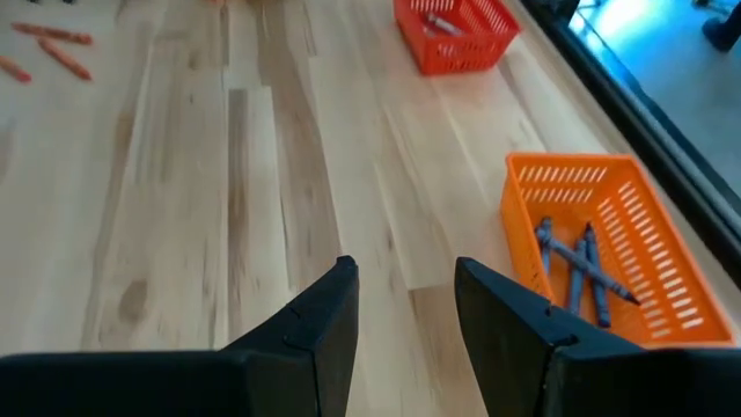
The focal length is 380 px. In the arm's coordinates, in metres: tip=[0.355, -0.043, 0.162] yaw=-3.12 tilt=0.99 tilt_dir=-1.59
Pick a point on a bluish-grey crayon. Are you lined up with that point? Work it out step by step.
Bluish-grey crayon: pixel (593, 255)
Going straight down, the gripper lands at: (377, 387)
Error right in the image ≈ 0.176 m
Error up in the image ≈ 0.098 m
Image right, in the arm's axes = (cos(yaw), sin(yaw)) = (cos(-3.12), sin(-3.12)) = (-1.000, -0.022)
Image up, in the arm's axes = (-sin(yaw), cos(yaw)) = (0.022, -1.000)
Move = error right · image right + error up · image up = 0.176 · (-1.000, -0.022) + 0.098 · (0.022, -1.000) = (-0.174, -0.102) m
Target = tip + move = (0.355, -0.043) + (-0.174, -0.102) = (0.181, -0.145) m
Length of the move = √((-0.174)² + (-0.102)²) = 0.202 m
Lined up (within 0.02 m)? 0.202 ≥ 0.02, so no
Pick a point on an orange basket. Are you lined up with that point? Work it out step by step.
Orange basket: pixel (580, 189)
Going straight down, the gripper lands at: (377, 387)
Error right in the image ≈ 0.174 m
Error up in the image ≈ 0.153 m
Image right, in the arm's axes = (cos(yaw), sin(yaw)) = (cos(-3.12), sin(-3.12)) = (-1.000, -0.022)
Image up, in the arm's axes = (-sin(yaw), cos(yaw)) = (0.022, -1.000)
Move = error right · image right + error up · image up = 0.174 · (-1.000, -0.022) + 0.153 · (0.022, -1.000) = (-0.171, -0.157) m
Target = tip + move = (0.355, -0.043) + (-0.171, -0.157) = (0.184, -0.200) m
Length of the move = √((-0.171)² + (-0.157)²) = 0.232 m
Lined up (within 0.02 m)? 0.232 ≥ 0.02, so no
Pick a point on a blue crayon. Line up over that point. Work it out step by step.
Blue crayon: pixel (577, 273)
Going straight down, the gripper lands at: (377, 387)
Error right in the image ≈ 0.157 m
Error up in the image ≈ 0.081 m
Image right, in the arm's axes = (cos(yaw), sin(yaw)) = (cos(-3.12), sin(-3.12)) = (-1.000, -0.022)
Image up, in the arm's axes = (-sin(yaw), cos(yaw)) = (0.022, -1.000)
Move = error right · image right + error up · image up = 0.157 · (-1.000, -0.022) + 0.081 · (0.022, -1.000) = (-0.155, -0.084) m
Target = tip + move = (0.355, -0.043) + (-0.155, -0.084) = (0.200, -0.127) m
Length of the move = √((-0.155)² + (-0.084)²) = 0.176 m
Lined up already (within 0.02 m)? 0.176 ≥ 0.02, so no
